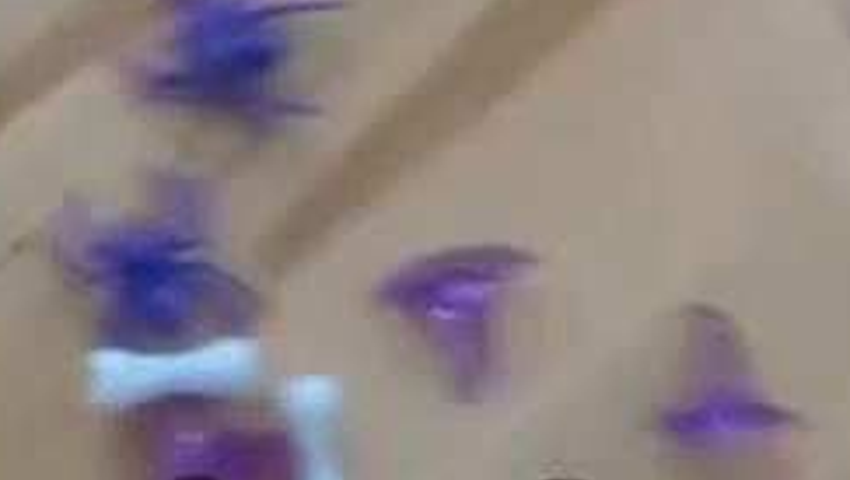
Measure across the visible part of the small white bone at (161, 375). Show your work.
Physical size ≈ 2.6 cm
Opposite edges: (87, 382), (261, 366)
Apparent size = √((261 − 87)² + (382 − 366)²) = 175 px
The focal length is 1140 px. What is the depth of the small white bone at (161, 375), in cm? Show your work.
Depth = focal length × physical size / apparent size = 1140 × 2.6 / 175 = 16.9 cm
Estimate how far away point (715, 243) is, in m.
0.192
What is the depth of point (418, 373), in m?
0.178
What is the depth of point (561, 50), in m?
0.188
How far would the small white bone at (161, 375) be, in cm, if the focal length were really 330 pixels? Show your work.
Depth = focal length × physical size / apparent size = 330 × 2.6 / 175 = 4.9 cm
